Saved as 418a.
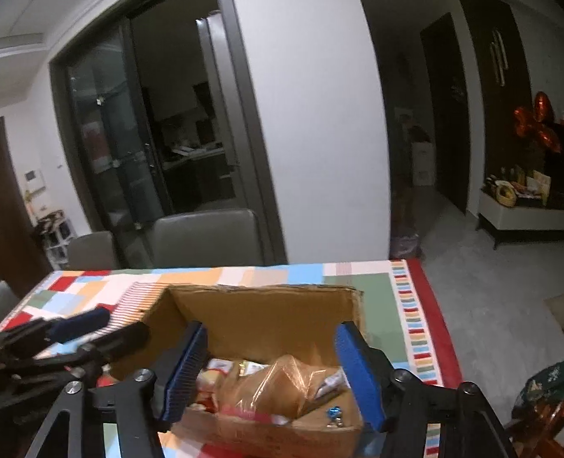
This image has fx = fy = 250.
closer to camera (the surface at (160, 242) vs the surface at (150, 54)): The surface at (160, 242).
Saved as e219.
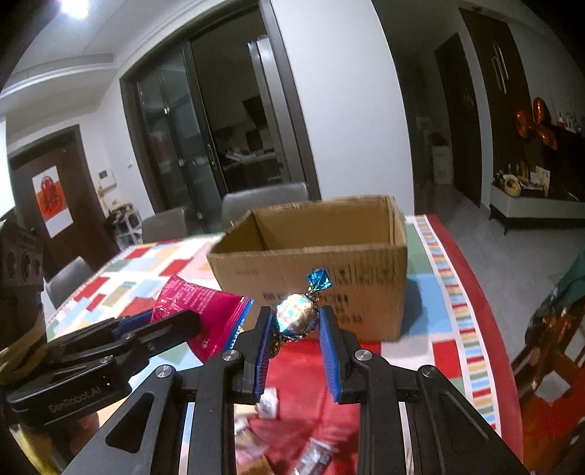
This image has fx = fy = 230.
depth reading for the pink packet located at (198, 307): 0.14 m.
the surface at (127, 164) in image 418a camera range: 1.50 m.
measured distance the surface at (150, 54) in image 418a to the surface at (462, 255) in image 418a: 4.42 m.
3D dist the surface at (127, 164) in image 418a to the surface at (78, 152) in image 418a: 0.57 m.
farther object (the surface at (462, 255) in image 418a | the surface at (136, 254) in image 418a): The surface at (136, 254) in image 418a.
